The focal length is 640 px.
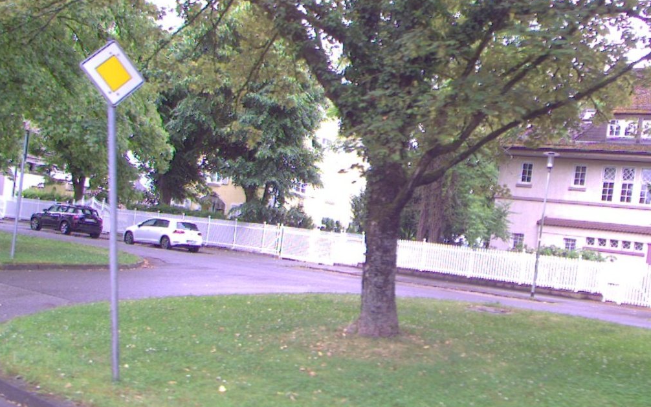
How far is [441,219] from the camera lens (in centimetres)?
2932

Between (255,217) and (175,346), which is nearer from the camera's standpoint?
(175,346)

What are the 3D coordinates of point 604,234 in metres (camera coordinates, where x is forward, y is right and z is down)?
(29.81, 13.74, 1.36)

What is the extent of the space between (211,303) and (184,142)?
3407 centimetres

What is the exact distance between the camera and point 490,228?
27466 mm

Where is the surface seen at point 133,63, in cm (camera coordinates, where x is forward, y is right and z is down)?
(648, -171, -121)

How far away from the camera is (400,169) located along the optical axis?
353 inches

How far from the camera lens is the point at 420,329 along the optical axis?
34.4 feet

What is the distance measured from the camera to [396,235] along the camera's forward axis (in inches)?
349

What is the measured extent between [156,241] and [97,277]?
1601 centimetres

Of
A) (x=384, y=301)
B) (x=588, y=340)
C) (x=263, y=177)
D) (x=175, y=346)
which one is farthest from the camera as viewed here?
(x=263, y=177)

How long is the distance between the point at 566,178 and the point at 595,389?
87.6 ft

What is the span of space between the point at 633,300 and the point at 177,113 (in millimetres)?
25250

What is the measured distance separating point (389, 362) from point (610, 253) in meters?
25.5

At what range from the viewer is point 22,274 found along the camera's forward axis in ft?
50.4

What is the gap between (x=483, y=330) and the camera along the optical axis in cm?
1079

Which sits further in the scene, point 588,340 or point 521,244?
point 521,244

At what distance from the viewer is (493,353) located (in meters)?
8.69

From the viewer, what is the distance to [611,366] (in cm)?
831

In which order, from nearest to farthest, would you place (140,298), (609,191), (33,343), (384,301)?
(33,343) → (384,301) → (140,298) → (609,191)

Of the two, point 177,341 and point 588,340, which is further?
point 588,340

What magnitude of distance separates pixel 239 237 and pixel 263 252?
1908 mm

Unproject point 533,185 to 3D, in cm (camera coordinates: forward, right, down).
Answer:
(3274, 1095, -102)
